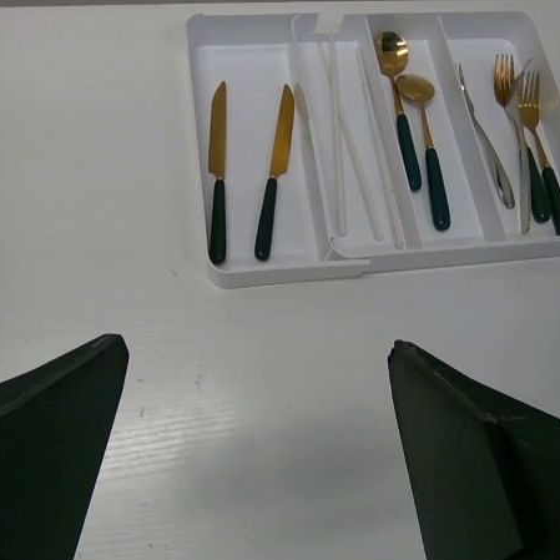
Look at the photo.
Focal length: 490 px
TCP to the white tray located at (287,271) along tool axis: 192 millimetres
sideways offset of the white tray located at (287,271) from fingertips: Right: 15 millimetres
